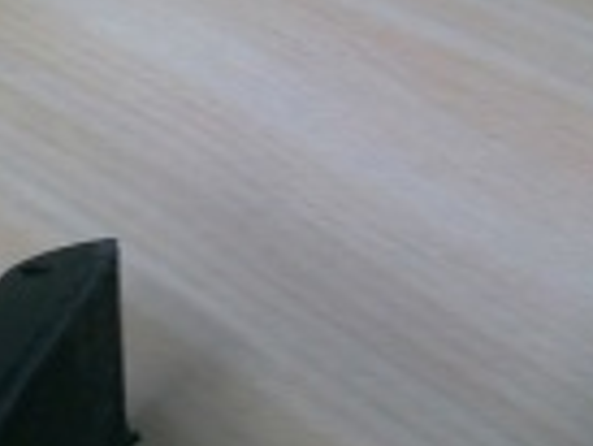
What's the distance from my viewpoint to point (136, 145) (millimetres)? 126 mm.
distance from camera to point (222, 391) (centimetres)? 10.9 cm or so.
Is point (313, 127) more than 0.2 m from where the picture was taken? no
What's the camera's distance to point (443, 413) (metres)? Looks like 0.107 m.
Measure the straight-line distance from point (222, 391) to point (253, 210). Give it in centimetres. Somewhere around 2.4 cm.
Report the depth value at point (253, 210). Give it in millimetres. The camera is 121 mm from point (253, 210).
